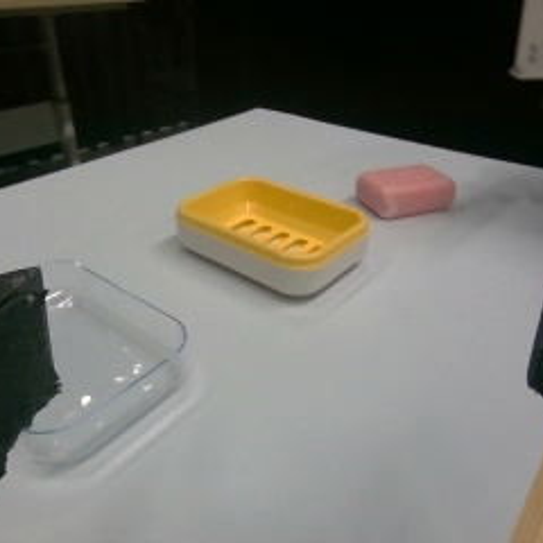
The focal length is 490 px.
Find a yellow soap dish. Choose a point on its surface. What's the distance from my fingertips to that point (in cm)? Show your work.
Where the fingertips would meet: pixel (286, 304), depth ≈ 11.4 cm
Yellow soap dish: pixel (274, 231), depth ≈ 39.3 cm
Ahead = object depth - fingertip depth = 39.3 - 11.4 = 27.9 cm
Right of the fingertips ≈ 1.4 cm
Down from the fingertips ≈ -3.9 cm
Straight-line distance = sqrt(ahead^2 + right^2 + down^2) = sqrt(27.9^2 + 1.4^2 + (-3.9)^2) = 28.2 cm
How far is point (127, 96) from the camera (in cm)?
231.6
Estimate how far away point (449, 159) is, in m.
0.571
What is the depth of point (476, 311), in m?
0.324
